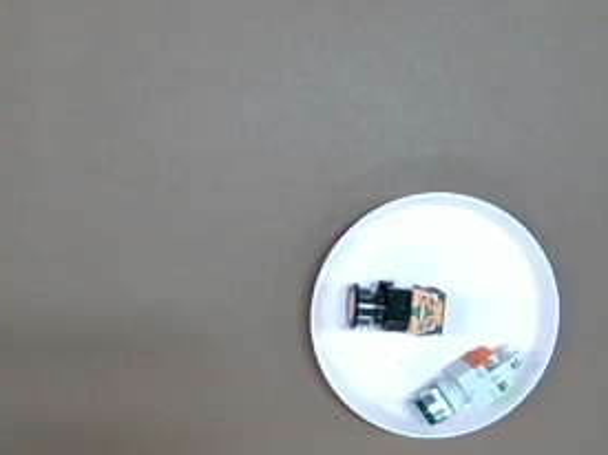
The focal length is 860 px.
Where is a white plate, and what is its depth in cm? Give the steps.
Position in the image: (458, 244)
Edge pixels: (310, 314), (558, 314)
Size in pixels = 558 - 310 = 248 px
Real size ~ 18.5 cm
Depth = focal length * real size / size in pixels = 860 * 18.5 / 248 = 64.2 cm
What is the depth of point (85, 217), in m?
0.65
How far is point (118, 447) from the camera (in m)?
0.67
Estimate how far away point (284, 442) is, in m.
0.67
